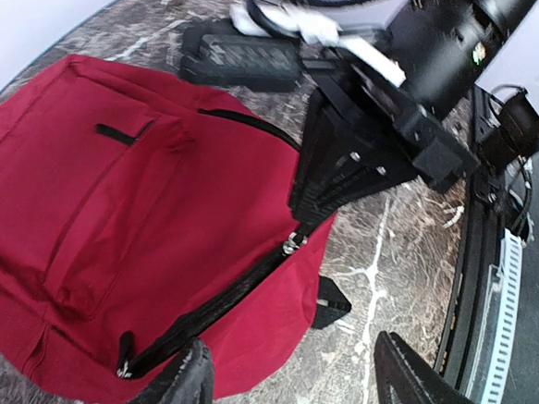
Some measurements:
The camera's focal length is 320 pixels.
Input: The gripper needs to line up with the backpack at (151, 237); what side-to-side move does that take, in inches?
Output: 5.3in left.
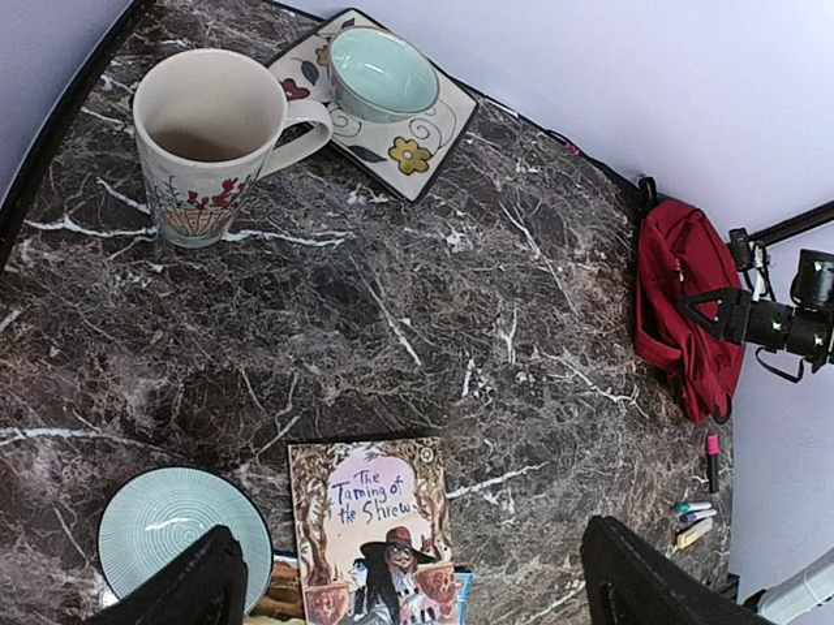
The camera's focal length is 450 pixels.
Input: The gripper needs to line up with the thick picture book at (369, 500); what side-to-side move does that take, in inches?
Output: 1.3in left.
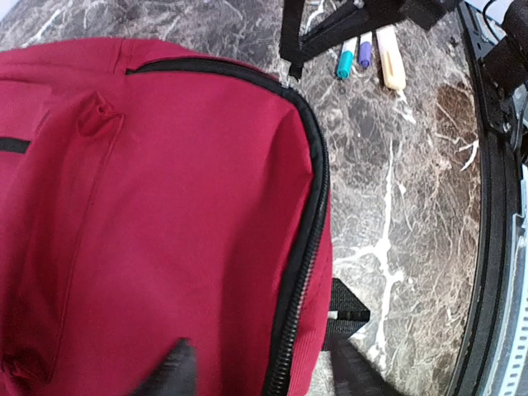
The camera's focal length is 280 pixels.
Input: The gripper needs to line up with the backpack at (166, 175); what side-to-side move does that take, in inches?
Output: 2.3in left.
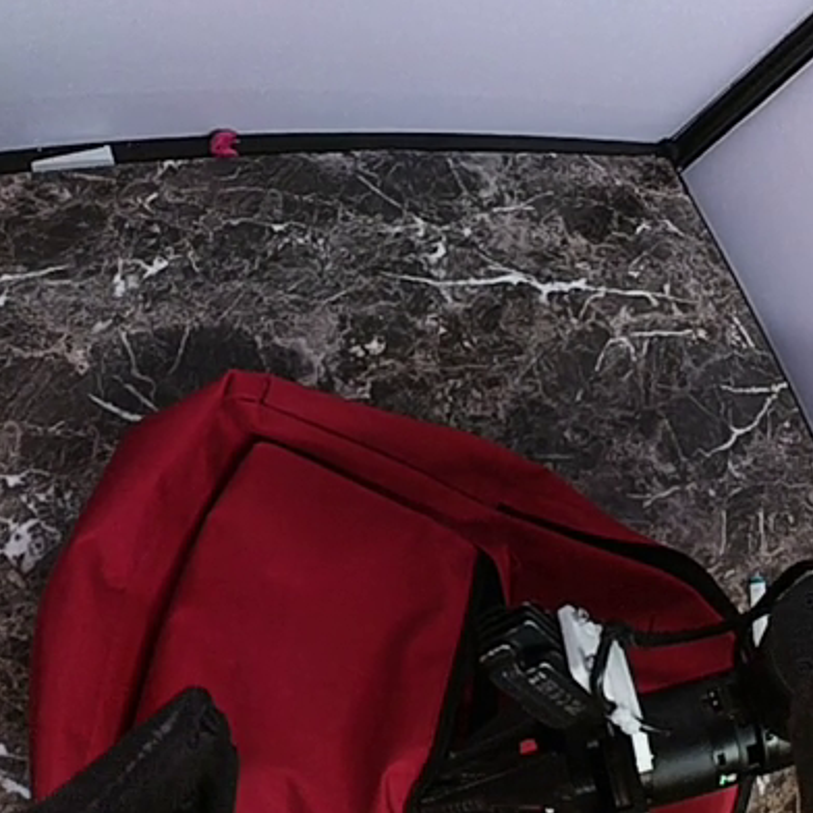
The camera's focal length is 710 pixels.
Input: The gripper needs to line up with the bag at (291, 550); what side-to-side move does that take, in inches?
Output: 4.4in left.
